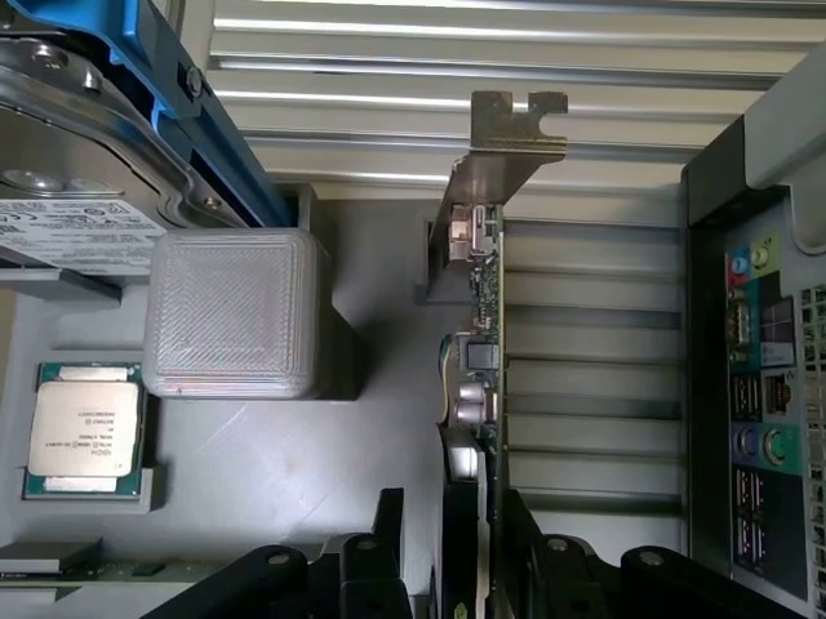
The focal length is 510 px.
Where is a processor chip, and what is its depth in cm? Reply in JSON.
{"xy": [84, 428], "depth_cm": 20.3}
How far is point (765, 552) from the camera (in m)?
0.175
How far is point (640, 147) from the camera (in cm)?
24.1
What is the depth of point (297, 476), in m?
0.213
